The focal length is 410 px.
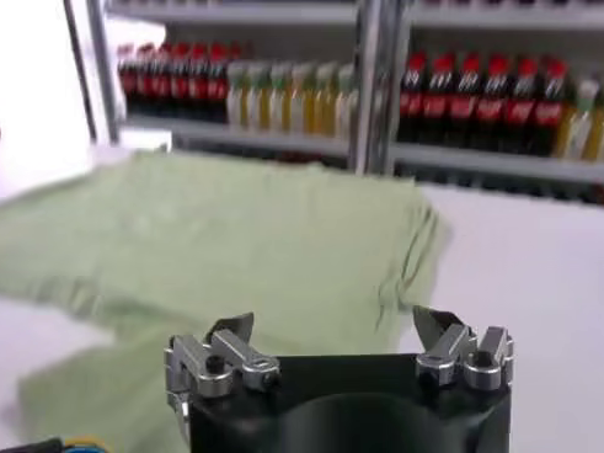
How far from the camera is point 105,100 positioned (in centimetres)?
105.8

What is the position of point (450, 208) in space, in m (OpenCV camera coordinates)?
(0.166, -0.020, 0.446)

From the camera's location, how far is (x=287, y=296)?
0.335m

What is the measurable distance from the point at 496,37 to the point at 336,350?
3.086 ft

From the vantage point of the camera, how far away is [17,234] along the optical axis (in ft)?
1.355

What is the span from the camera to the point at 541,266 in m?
0.361

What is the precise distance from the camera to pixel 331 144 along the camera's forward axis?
882 mm

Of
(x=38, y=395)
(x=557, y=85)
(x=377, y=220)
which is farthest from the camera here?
(x=557, y=85)

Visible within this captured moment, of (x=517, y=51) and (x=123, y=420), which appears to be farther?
(x=517, y=51)

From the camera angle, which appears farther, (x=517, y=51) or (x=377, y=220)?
(x=517, y=51)

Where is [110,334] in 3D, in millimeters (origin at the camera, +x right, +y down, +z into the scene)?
(-140, 79, 304)

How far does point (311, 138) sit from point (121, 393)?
28.54 inches

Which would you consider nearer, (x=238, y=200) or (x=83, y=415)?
(x=83, y=415)

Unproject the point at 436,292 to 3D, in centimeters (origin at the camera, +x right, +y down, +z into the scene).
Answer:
(11.2, 5.5, 33.5)

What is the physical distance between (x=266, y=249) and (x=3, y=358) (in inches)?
8.24

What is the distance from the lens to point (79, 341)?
0.979 ft

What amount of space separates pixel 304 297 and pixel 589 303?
0.773ft

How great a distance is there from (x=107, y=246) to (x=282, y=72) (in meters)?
0.638

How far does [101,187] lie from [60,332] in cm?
23.2

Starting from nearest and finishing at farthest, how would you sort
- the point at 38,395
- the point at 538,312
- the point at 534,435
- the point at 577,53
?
the point at 534,435 < the point at 38,395 < the point at 538,312 < the point at 577,53

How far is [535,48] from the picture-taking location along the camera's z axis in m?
0.913

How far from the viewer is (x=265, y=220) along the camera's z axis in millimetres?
430

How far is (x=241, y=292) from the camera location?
0.340 m
